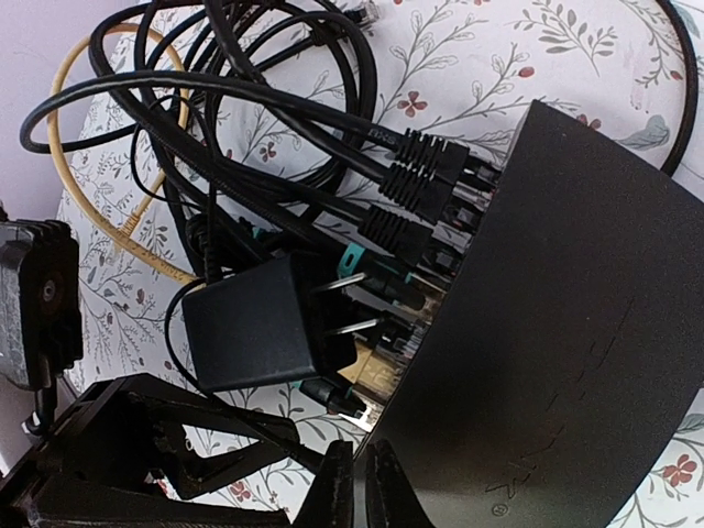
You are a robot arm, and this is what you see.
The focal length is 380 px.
1. From this vantage point, how far off is pixel 146,15? Use a full sentence.
From the lens, pixel 146,15 is about 146 millimeters away.
2. Guess how far the flowered table seen at 528,44 is from the lens. Use a full sentence.
The photo places the flowered table seen at 528,44 at a depth of 146 millimeters.
3. Report the depth value at the switch seen at 550,330. Use a full sentence.
Relative to the camera, the switch seen at 550,330 sits at a depth of 97 millimeters.
4. Is the camera closer to the power brick seen at 259,325 than to pixel 125,282?
yes
5. which of pixel 640,102 and pixel 26,245 does the camera see from farther away
Use a full sentence.
As for pixel 640,102 and pixel 26,245, the farther away is pixel 640,102.
6. Compute the norm of the vector from the switch seen at 550,330 to pixel 640,102. Use a full sentence.
In the real scene, the switch seen at 550,330 and pixel 640,102 are separated by 115 millimeters, point to point.
7. Pixel 125,282 to the flowered table seen at 528,44, how far? Use a full sentence.
The direct distance between pixel 125,282 and the flowered table seen at 528,44 works out to 317 millimeters.
8. Kindly provide the distance between the power brick seen at 259,325 and pixel 146,15. Use a full sentence.
The distance separating the power brick seen at 259,325 and pixel 146,15 is roughly 174 millimeters.
